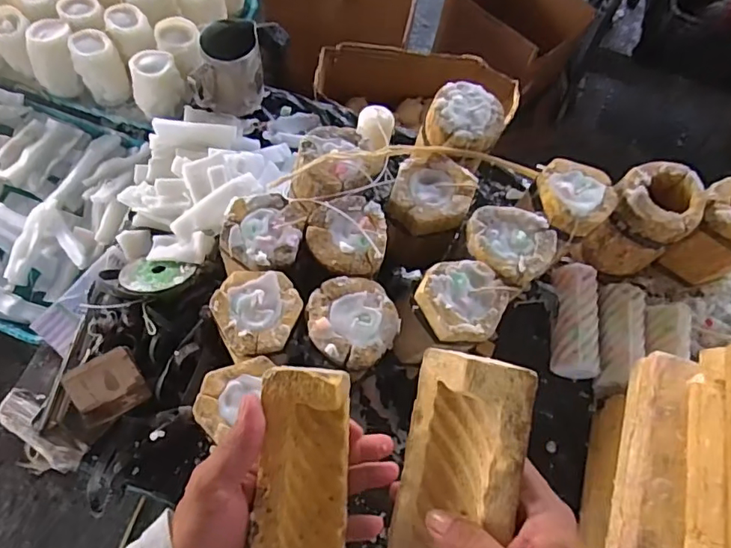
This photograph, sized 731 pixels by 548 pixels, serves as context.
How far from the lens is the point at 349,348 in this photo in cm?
51.7

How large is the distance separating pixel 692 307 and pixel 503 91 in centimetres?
57.6

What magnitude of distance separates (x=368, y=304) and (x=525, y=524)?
258 mm

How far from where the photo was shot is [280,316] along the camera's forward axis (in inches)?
20.47

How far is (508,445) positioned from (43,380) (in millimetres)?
527

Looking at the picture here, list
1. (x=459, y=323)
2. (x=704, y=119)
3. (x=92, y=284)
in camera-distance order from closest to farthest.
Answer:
(x=459, y=323) → (x=92, y=284) → (x=704, y=119)

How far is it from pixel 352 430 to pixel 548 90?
61.56 inches

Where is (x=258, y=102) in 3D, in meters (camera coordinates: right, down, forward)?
(-0.163, -0.257, 0.771)

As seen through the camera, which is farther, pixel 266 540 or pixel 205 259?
pixel 205 259

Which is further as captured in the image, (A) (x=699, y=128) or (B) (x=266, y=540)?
(A) (x=699, y=128)

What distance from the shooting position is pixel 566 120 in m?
1.80

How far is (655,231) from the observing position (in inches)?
24.60

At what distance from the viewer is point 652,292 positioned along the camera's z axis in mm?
756

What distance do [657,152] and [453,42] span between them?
0.73 m

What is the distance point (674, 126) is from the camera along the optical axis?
5.610 ft

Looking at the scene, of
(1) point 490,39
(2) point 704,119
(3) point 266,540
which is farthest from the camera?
(2) point 704,119

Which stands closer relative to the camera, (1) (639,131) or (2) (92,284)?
(2) (92,284)

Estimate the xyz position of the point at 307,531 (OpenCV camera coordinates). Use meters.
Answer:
(-0.040, 0.172, 0.344)

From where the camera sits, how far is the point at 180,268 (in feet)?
2.04

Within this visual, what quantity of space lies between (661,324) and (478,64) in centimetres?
67.6

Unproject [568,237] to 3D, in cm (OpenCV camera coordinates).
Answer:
(22.4, -4.1, 62.3)

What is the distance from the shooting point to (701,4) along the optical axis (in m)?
1.60

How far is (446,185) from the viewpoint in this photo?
1.994 feet
